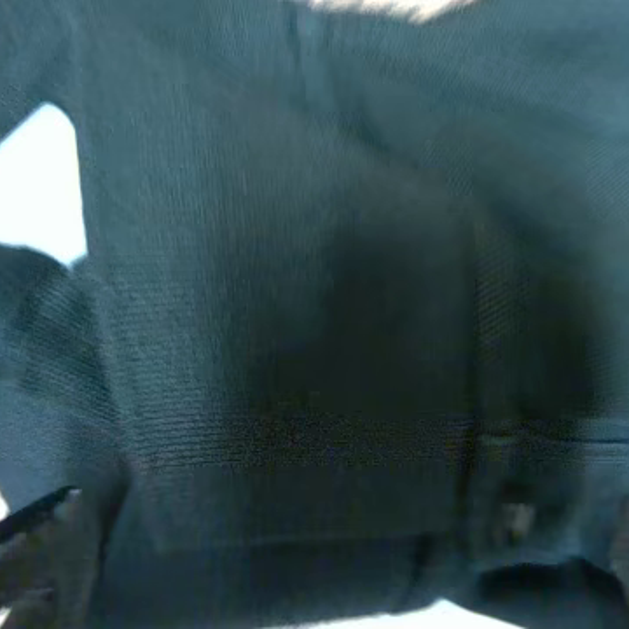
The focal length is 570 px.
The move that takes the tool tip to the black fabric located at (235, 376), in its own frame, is 2cm left, 2cm up and 2cm forward.
